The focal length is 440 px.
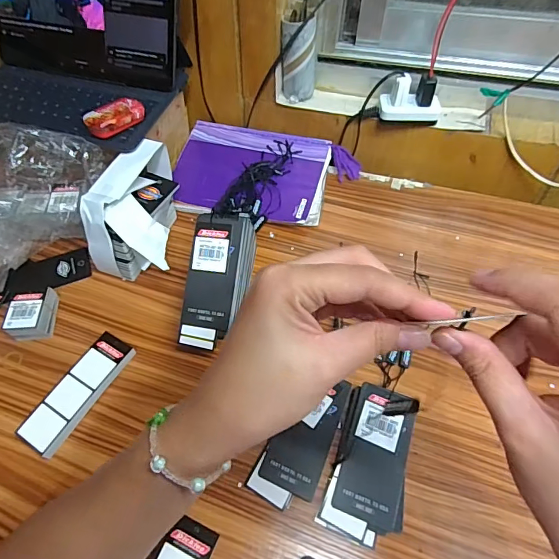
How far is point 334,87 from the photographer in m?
0.606

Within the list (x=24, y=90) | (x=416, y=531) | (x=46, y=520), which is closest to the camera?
(x=46, y=520)

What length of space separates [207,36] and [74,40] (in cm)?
17.3

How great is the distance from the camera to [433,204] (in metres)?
0.582

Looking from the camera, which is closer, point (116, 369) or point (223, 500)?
point (223, 500)

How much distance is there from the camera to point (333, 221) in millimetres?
561

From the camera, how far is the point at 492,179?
0.594m

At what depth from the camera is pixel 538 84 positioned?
55.9 centimetres

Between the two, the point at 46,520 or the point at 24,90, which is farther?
the point at 24,90

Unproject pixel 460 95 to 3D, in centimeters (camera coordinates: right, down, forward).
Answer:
(23.0, -23.8, 57.6)

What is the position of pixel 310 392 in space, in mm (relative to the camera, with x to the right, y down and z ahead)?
(13, 49, 198)

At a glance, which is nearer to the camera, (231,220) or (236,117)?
(231,220)

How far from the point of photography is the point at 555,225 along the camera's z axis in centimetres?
57.2

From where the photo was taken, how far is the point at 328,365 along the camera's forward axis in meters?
0.198

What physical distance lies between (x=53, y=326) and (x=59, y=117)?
25.9cm

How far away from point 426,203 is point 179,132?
1.140 feet

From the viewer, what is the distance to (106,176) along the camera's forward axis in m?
0.461

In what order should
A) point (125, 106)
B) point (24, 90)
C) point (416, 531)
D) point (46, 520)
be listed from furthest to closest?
point (24, 90) > point (125, 106) > point (416, 531) > point (46, 520)

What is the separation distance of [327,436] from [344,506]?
2.15 inches

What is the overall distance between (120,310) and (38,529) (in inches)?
10.27

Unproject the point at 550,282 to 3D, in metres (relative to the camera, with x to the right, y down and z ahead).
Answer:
(0.103, 0.000, 0.180)

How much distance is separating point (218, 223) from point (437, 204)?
305 mm

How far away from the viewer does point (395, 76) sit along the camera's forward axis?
0.531m
